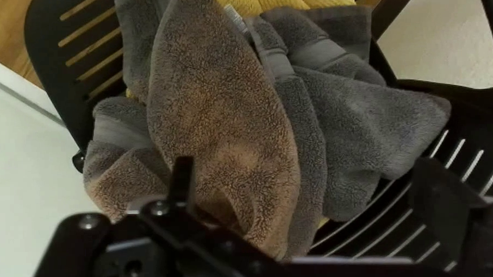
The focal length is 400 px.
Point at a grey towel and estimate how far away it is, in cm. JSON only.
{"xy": [271, 49], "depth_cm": 43.8}
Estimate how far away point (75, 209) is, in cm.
113.5
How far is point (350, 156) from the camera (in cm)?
42.1
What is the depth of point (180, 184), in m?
0.133
